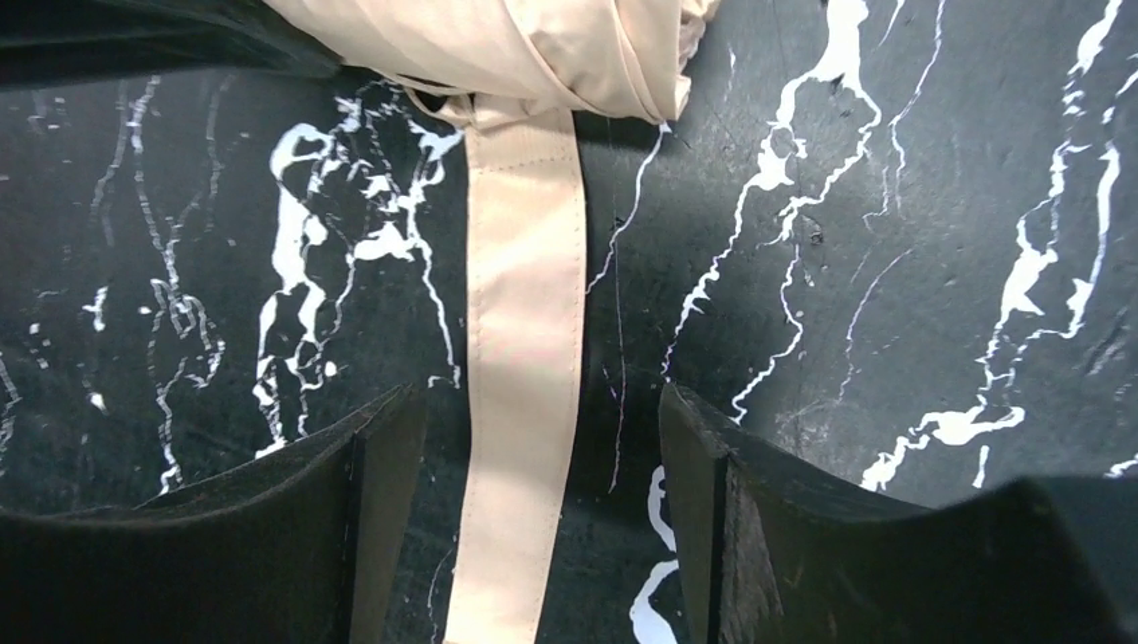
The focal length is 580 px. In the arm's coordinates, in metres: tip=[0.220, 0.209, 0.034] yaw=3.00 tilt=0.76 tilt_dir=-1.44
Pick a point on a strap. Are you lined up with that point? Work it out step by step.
Strap: at (528, 191)
Going straight down, the gripper lands at: (559, 379)
Error right in the image: about -0.009 m
Error up in the image: about 0.053 m
Image right, in the arm's axes = (cos(yaw), sin(yaw)) = (cos(3.00), sin(3.00)) = (-0.990, 0.141)
Image up, in the arm's axes = (-sin(yaw), cos(yaw)) = (-0.141, -0.990)
Move = error right * image right + error up * image up = -0.009 * (-0.990, 0.141) + 0.053 * (-0.141, -0.990) = (0.001, -0.054) m
Target = tip + move = (0.220, 0.209) + (0.001, -0.054) = (0.221, 0.155) m
Length of the move = sqrt(0.001^2 + (-0.054)^2) = 0.054 m
Lined up (within 0.02 m)? 0.054 >= 0.02, so no
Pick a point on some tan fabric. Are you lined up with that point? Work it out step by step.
Tan fabric: at (546, 57)
Going straight down, the gripper lands at: (559, 379)
Error right in the image: about 0.011 m (measured parallel to the ground, though from here the point appears left of the landing spot)
Error up in the image: about 0.073 m
Image right, in the arm's axes = (cos(yaw), sin(yaw)) = (cos(3.00), sin(3.00)) = (-0.990, 0.141)
Image up, in the arm's axes = (-sin(yaw), cos(yaw)) = (-0.141, -0.990)
Move = error right * image right + error up * image up = 0.011 * (-0.990, 0.141) + 0.073 * (-0.141, -0.990) = (-0.021, -0.071) m
Target = tip + move = (0.220, 0.209) + (-0.021, -0.071) = (0.199, 0.138) m
Length of the move = sqrt((-0.021)^2 + (-0.071)^2) = 0.074 m
Lined up (within 0.02 m)? 0.074 >= 0.02, so no
